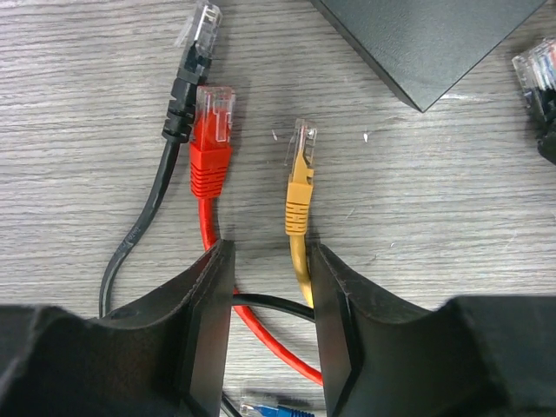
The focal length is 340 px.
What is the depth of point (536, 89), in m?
0.113
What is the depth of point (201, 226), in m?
0.144
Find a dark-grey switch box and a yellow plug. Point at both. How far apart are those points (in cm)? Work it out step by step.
Dark-grey switch box: at (421, 45), depth ≈ 9.3 cm
Yellow plug: at (300, 184), depth ≈ 12.5 cm
Offset in the image plane ≈ 4.8 cm
Depth offset = 12.5 − 9.3 = 3.2 cm
Straight-line distance = √(offset in the image plane² + depth offset²) = √(4.8² + 3.2²) = 5.8 cm
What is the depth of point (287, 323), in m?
0.172
